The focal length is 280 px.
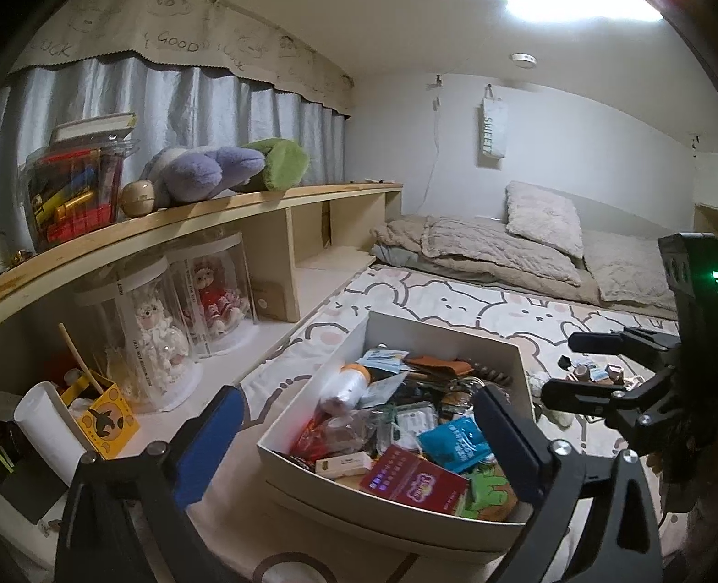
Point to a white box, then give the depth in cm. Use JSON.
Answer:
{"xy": [446, 334], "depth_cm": 43.7}

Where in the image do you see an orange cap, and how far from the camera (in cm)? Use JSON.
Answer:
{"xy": [362, 371], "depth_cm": 38.2}

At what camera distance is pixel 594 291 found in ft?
2.748

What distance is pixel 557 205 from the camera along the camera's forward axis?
1.008 meters

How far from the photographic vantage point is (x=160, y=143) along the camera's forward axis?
1.565ft

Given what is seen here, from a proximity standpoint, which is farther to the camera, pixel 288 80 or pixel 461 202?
pixel 461 202

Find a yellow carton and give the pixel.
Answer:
(103, 416)

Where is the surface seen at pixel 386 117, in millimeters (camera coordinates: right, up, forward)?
(145, 931, 1296)

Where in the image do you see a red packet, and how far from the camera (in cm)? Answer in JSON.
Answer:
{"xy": [414, 480], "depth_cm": 21.1}

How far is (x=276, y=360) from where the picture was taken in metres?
0.495

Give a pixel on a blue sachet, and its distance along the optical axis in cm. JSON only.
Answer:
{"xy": [456, 441], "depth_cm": 25.4}

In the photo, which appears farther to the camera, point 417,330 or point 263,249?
point 263,249

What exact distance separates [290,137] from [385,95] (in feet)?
2.237

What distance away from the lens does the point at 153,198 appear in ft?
0.789

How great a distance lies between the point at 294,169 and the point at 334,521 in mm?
513

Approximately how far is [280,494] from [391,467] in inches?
4.72

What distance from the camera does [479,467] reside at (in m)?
0.235

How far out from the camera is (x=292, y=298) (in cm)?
58.2

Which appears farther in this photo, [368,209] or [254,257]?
[368,209]

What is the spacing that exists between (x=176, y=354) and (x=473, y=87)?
1.601 m

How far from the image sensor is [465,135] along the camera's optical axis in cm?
119.5

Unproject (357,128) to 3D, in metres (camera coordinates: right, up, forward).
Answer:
(-0.008, 0.903, 1.366)
